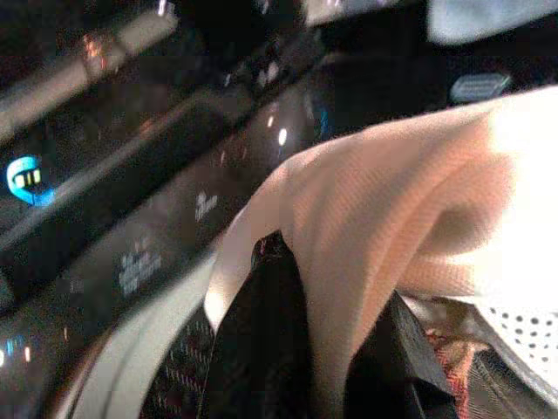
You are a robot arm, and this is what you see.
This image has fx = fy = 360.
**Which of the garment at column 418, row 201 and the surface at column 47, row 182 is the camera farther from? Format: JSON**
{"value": "surface at column 47, row 182"}

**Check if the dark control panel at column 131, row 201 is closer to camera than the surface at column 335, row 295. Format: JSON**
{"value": false}

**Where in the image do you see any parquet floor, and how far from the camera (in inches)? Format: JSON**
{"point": null, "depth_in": null}

